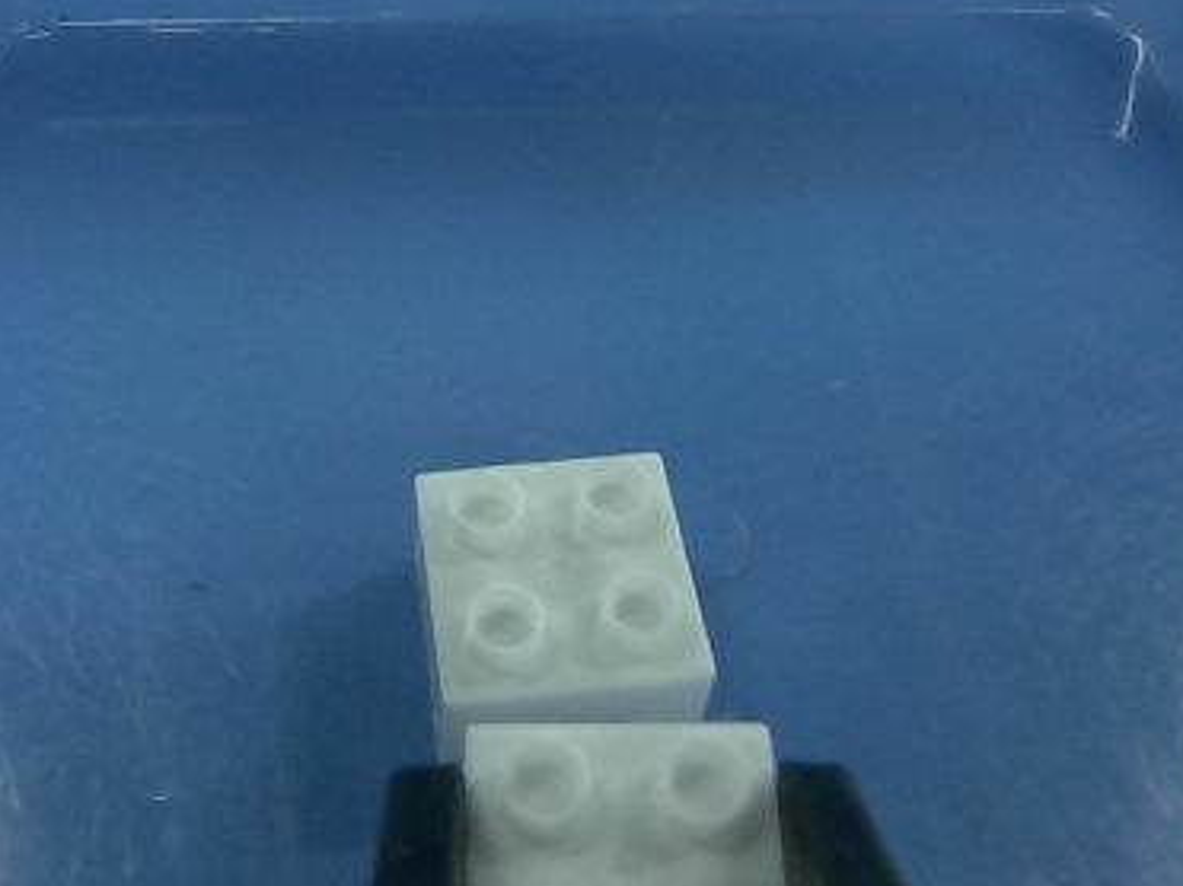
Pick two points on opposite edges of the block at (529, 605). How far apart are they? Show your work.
Actual size ≈ 3.2 cm
Opposite edges: (427, 616), (694, 590)
Size in the image = √((694 − 427)² + (616 − 590)²) = 268 px
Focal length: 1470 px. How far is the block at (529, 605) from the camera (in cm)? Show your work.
Distance = focal length × actual size / size in the image = 1470 × 3.2 / 268 = 17.6 cm
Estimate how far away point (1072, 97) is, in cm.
27.4
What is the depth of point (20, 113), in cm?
25.6
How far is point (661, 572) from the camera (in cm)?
17.8
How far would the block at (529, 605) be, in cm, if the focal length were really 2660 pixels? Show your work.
Distance = focal length × actual size / size in the image = 2660 × 3.2 / 268 = 31.8 cm
